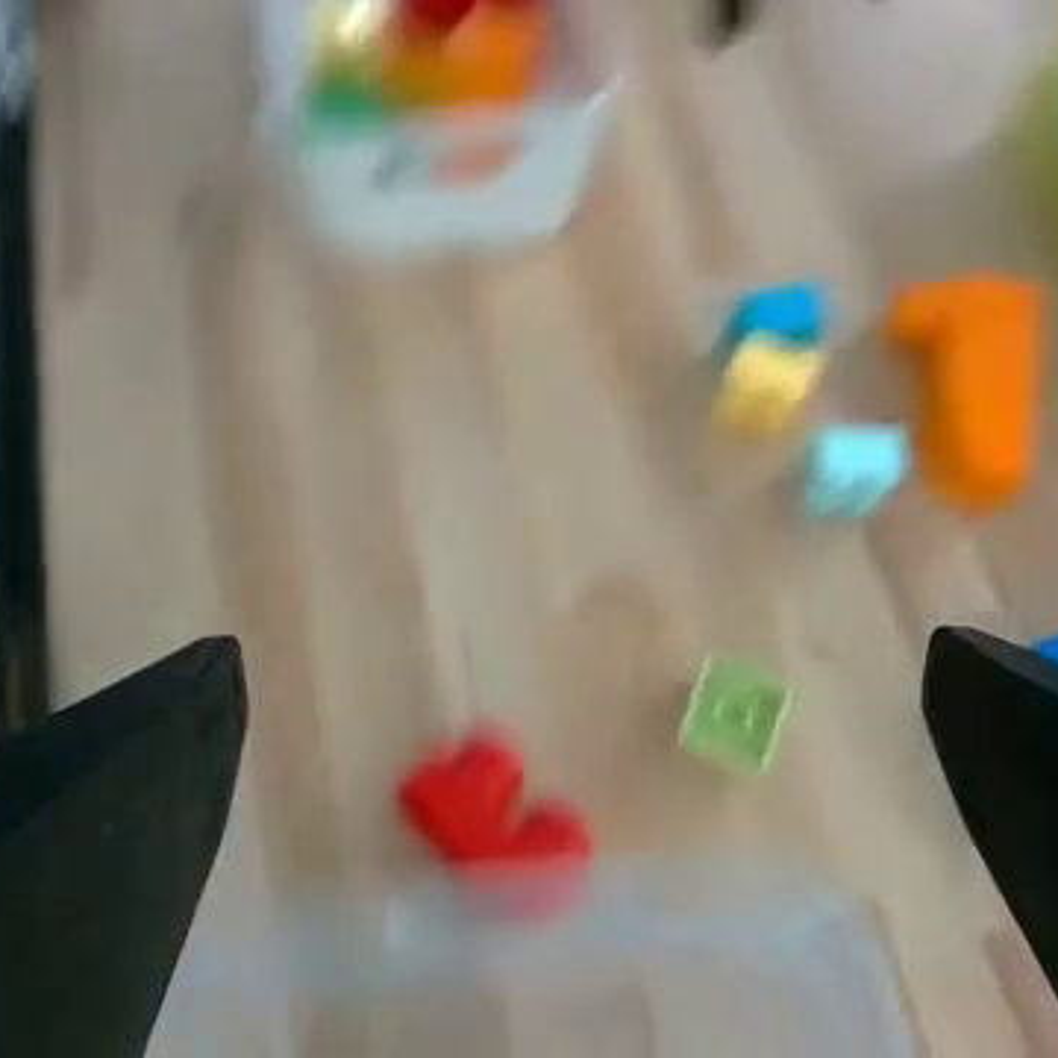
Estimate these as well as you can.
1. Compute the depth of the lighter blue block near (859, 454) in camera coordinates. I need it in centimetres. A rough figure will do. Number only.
36
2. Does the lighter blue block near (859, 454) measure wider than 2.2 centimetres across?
yep
